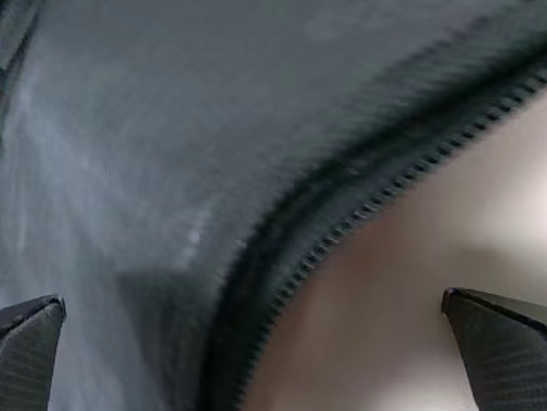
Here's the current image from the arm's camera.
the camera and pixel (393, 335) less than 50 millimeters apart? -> No.
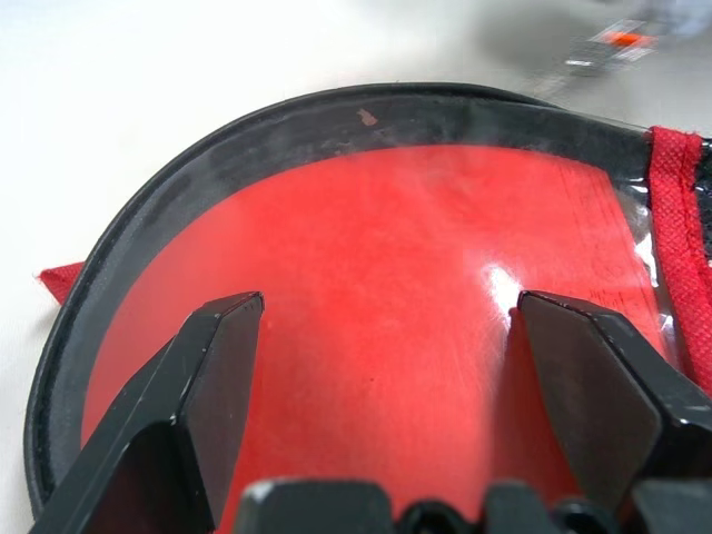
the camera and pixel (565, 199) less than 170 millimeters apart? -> Yes.
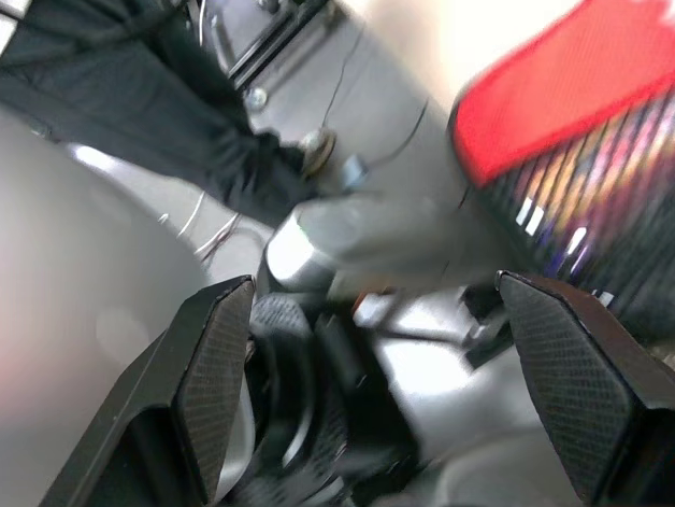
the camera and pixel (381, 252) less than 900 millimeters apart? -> Yes.
